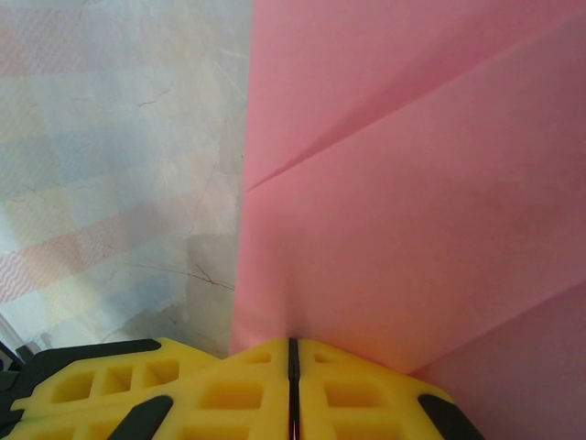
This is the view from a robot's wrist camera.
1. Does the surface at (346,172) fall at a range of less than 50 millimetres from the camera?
no
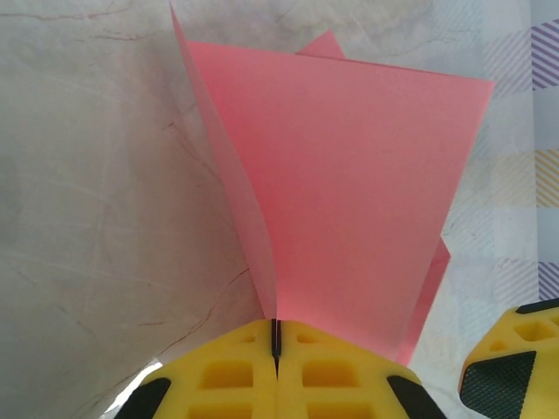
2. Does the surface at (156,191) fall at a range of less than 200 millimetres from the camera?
yes
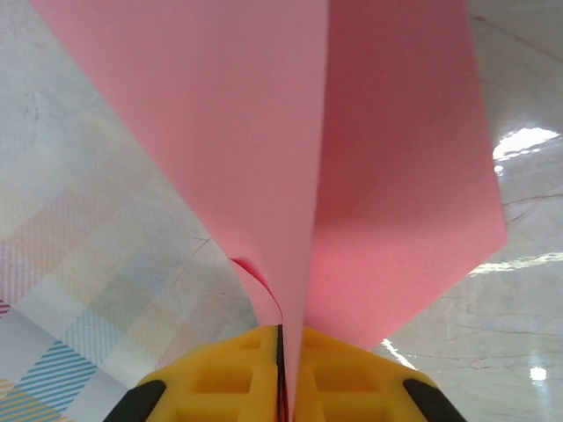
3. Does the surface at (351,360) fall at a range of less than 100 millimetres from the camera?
yes
